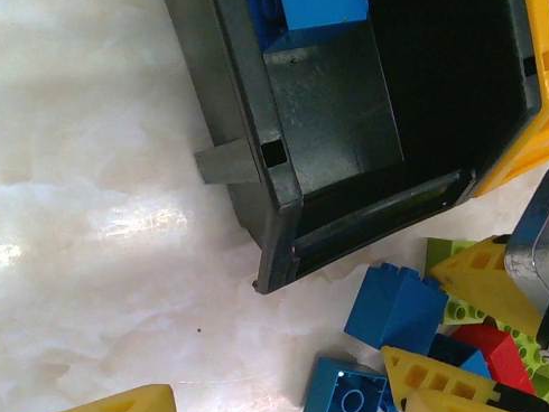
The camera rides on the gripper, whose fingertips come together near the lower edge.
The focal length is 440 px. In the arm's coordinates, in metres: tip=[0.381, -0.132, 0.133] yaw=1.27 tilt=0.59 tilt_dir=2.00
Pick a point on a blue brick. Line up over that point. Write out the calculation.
Blue brick: at (345, 391)
Spot straight below the gripper: (173, 306)
Gap right in the image ≈ 0.080 m
Gap up in the image ≈ -0.045 m
Image right, in the arm's axes = (cos(yaw), sin(yaw)) = (cos(1.27), sin(1.27)) = (0.296, 0.955)
Image up, in the arm's axes = (-sin(yaw), cos(yaw)) = (-0.955, 0.296)
Move = gap right × image right + gap up × image up = 0.080 × (0.296, 0.955) + (-0.045) × (-0.955, 0.296) = (0.067, 0.063) m
Goal = tip + move = (0.381, -0.132) + (0.067, 0.063) = (0.448, -0.069) m
Distance to move = √(0.067² + 0.063²) = 0.092 m
Lined up before moving (within 0.02 m)? 0.092 ≥ 0.02, so no
